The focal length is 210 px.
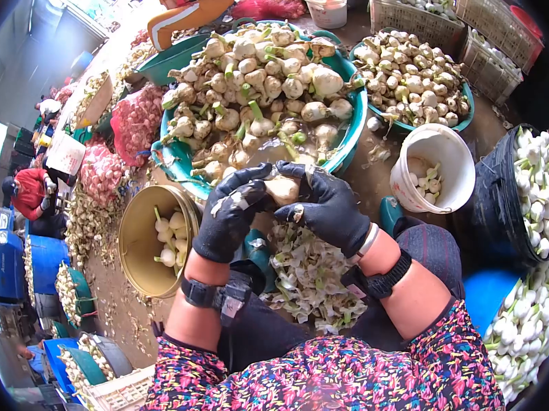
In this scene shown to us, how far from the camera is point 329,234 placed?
0.24 m

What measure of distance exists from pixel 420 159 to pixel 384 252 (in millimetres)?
654

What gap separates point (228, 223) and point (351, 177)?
0.60 metres

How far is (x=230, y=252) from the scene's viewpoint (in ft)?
0.94

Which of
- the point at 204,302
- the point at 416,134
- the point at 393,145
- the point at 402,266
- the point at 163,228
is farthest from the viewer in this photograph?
the point at 393,145

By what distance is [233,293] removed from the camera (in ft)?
0.86

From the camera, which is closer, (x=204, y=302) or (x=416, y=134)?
(x=204, y=302)

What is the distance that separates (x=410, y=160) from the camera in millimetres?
682

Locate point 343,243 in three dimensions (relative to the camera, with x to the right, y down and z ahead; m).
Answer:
(0.081, 0.045, 0.238)

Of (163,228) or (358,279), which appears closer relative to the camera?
(358,279)

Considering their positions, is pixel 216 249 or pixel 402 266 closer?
pixel 402 266

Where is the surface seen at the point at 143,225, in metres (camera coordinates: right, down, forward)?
(-0.418, 0.065, 0.580)

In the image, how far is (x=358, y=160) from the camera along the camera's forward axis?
730 mm

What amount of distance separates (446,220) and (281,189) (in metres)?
0.74

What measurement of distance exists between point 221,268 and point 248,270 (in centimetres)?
29.5

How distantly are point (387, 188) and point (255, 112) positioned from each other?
543 millimetres

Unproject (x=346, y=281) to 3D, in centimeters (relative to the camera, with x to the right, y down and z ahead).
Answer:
(10.8, 11.3, 28.7)

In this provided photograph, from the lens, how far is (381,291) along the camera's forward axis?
0.736ft

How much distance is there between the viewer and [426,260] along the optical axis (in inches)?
9.48

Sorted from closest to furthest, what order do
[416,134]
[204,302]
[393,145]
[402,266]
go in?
[402,266], [204,302], [416,134], [393,145]

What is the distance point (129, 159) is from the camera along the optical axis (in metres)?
1.00

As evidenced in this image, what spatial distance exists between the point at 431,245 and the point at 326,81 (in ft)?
1.21

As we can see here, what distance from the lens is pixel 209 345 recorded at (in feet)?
0.84
